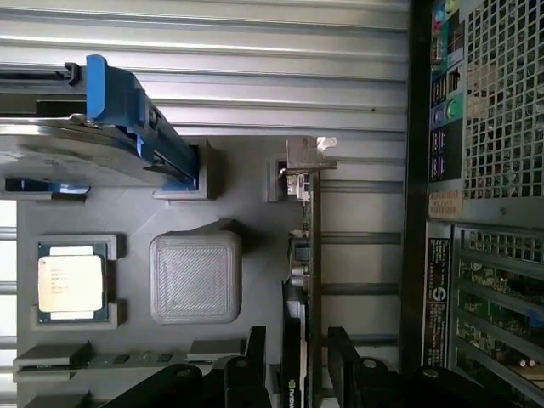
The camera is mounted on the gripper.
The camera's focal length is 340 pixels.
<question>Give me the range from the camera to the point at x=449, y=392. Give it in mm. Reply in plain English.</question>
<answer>The range from the camera to the point at x=449, y=392 is 82 mm.</answer>
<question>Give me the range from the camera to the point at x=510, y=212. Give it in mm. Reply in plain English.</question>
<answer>Along the camera's viewing axis, the point at x=510, y=212 is 163 mm out.</answer>
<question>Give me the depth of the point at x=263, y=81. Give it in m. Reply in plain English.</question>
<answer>The camera sees the point at x=263, y=81 at a depth of 0.254 m.</answer>
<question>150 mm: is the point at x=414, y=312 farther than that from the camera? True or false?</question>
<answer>True.</answer>
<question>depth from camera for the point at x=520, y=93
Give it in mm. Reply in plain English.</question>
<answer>From where the picture was taken, the point at x=520, y=93 is about 159 mm away.</answer>
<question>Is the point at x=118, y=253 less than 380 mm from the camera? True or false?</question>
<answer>True.</answer>
